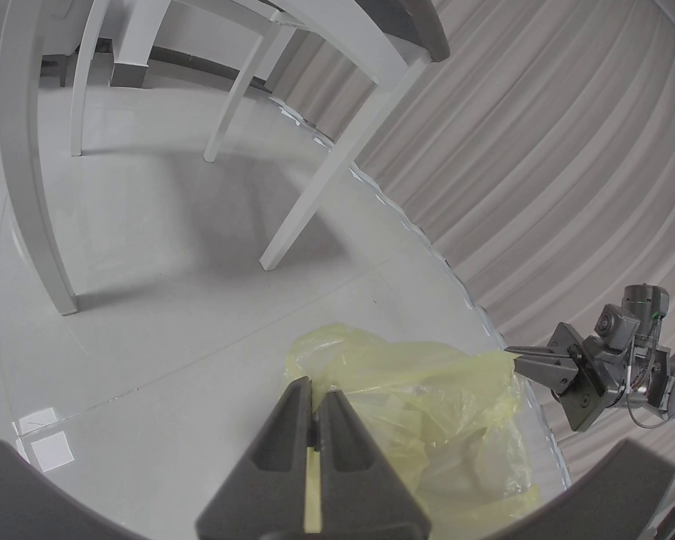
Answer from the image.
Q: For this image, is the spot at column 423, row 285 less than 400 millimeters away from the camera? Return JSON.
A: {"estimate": false}
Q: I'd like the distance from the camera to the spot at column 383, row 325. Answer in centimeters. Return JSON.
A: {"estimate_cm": 55.5}
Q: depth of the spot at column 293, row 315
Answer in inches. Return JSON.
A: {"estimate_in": 15.9}
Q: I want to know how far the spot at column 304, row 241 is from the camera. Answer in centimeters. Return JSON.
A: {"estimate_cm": 56.2}
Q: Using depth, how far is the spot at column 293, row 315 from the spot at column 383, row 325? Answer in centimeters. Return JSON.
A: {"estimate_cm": 25.1}
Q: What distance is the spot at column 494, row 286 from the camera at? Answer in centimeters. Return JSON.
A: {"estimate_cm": 112.2}
